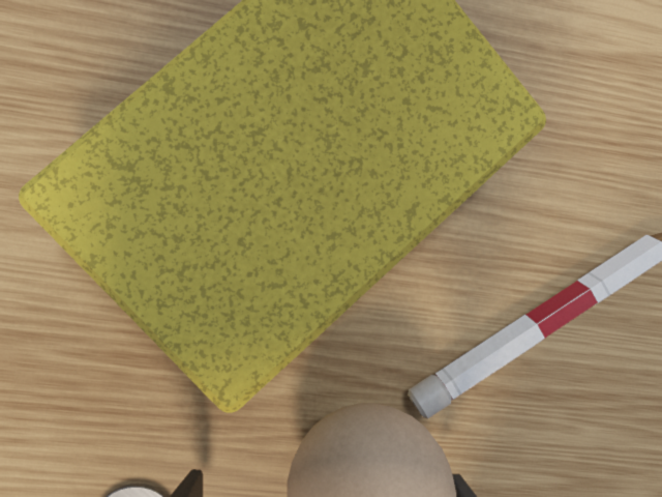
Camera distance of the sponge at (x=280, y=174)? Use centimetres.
9.9
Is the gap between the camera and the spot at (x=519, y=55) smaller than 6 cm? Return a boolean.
false
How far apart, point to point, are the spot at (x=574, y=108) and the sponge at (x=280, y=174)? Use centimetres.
9.3
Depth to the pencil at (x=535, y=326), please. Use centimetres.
12.9
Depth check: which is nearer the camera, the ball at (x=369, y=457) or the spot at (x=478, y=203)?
ball at (x=369, y=457)
